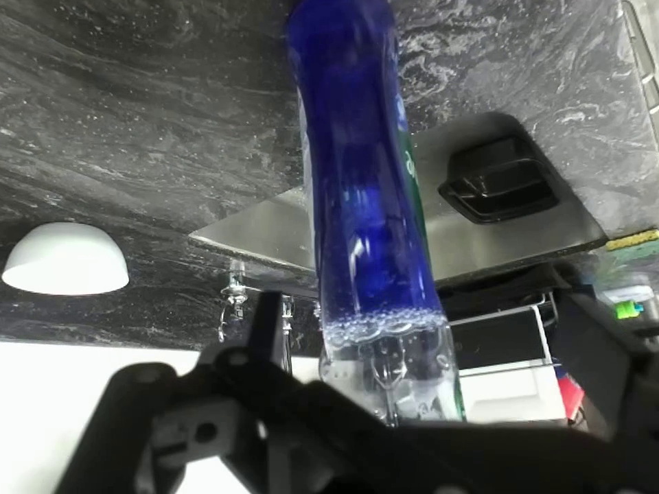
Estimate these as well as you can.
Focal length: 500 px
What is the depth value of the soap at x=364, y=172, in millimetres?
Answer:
222 mm.
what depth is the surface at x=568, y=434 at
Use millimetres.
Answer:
Roughly 94 mm.
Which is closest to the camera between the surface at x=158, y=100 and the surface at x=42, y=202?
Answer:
That's the surface at x=158, y=100.
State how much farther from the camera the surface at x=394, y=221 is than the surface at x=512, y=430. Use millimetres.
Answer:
About 122 mm.
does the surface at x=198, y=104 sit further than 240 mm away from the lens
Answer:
yes
